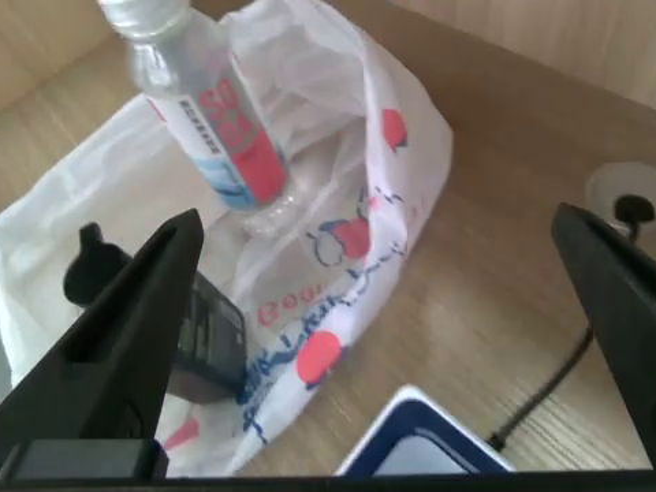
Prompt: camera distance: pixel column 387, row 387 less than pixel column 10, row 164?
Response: yes

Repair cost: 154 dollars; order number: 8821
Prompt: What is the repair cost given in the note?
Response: The repair cost is 154 dollars.

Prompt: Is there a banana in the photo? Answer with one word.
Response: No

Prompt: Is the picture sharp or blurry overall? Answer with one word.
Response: Blurry

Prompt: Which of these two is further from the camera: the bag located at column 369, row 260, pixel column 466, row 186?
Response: pixel column 466, row 186

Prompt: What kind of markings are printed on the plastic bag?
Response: The bag has red and blue printed shapes and lettering on it.

